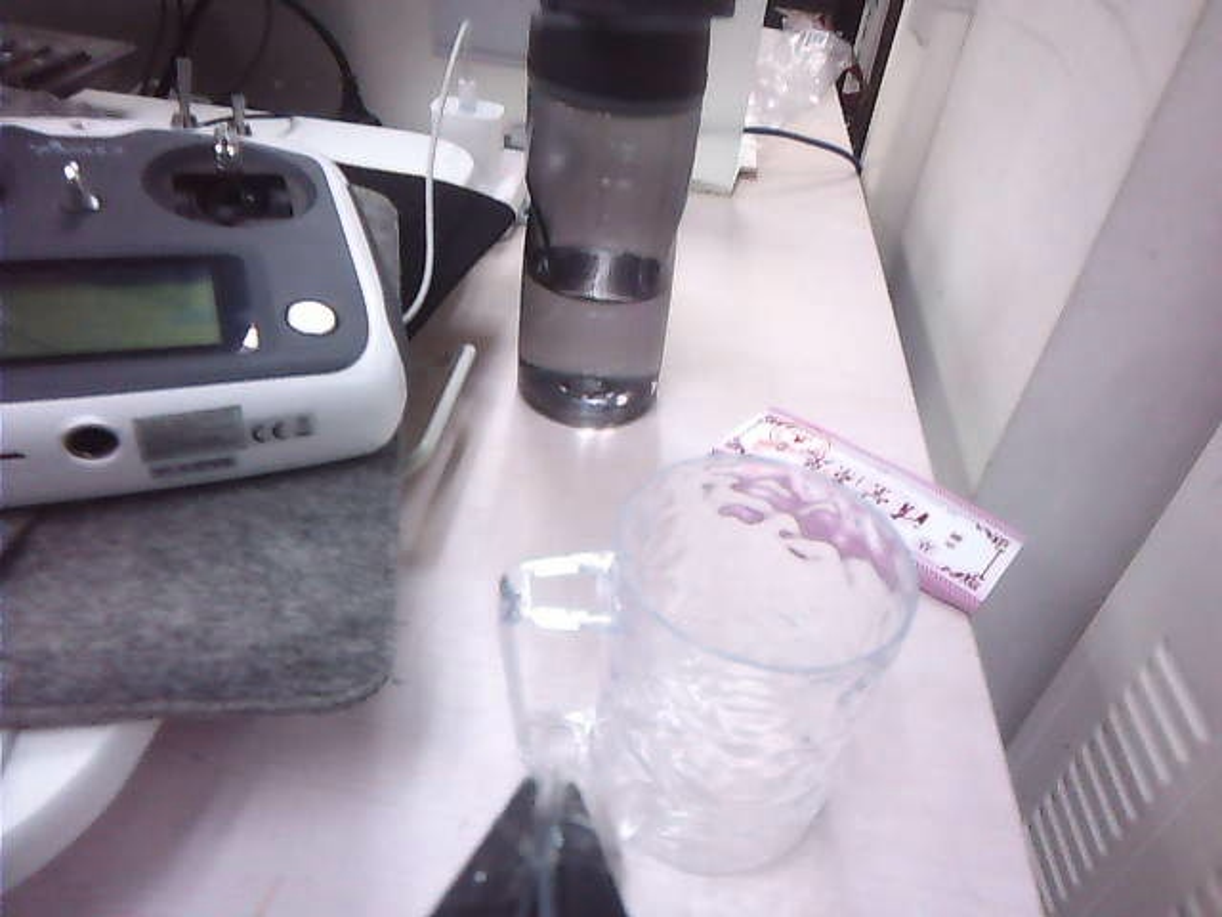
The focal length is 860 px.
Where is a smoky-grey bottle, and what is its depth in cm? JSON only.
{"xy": [602, 230], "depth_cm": 35.6}
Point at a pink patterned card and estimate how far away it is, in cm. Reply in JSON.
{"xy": [946, 526], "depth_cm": 37.5}
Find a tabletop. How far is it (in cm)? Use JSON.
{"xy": [764, 325], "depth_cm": 50.9}
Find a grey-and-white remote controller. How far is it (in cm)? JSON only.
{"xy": [172, 306], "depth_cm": 25.0}
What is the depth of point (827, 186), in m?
0.700
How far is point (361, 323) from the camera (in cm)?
26.5
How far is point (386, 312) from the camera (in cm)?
27.5
